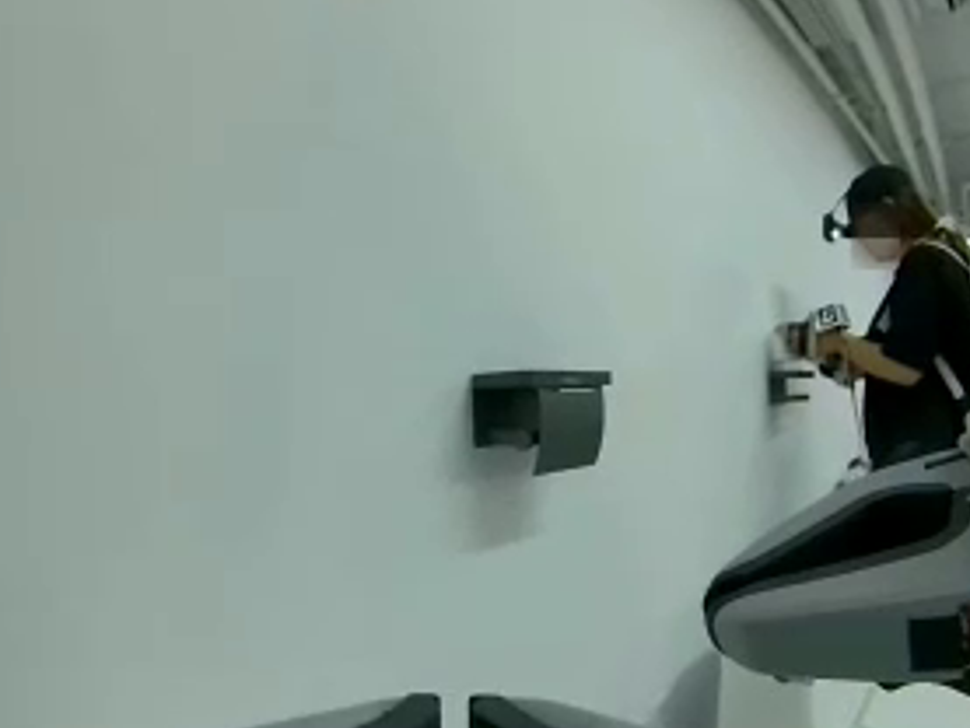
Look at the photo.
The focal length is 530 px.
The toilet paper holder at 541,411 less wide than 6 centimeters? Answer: Nope
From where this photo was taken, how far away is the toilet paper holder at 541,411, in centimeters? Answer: The toilet paper holder at 541,411 sits about 63.2 centimeters away.
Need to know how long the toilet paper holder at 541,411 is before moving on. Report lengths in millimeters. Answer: I'd put the toilet paper holder at 541,411 at 179 millimeters.
